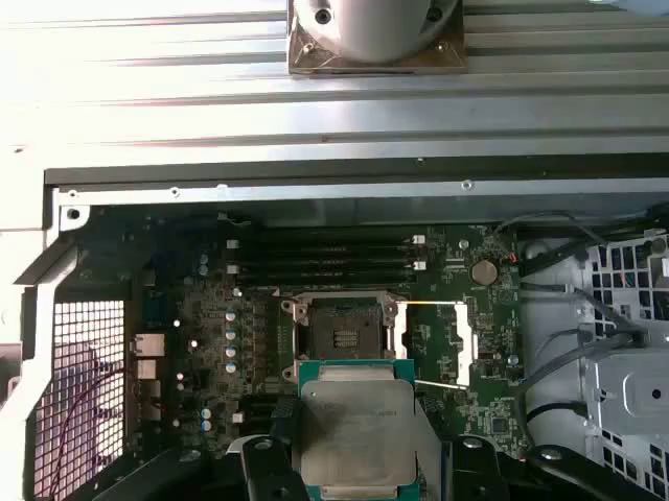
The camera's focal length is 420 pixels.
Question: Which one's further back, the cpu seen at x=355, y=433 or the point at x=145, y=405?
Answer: The point at x=145, y=405.

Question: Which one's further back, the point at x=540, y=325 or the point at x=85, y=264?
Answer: The point at x=540, y=325.

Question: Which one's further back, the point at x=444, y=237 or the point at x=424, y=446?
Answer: The point at x=444, y=237.

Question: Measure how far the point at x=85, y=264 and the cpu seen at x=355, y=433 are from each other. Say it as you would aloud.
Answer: Seven inches.

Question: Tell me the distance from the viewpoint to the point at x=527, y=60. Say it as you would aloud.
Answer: Fifteen inches.

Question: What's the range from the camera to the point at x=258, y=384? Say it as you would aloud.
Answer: Thirteen inches.

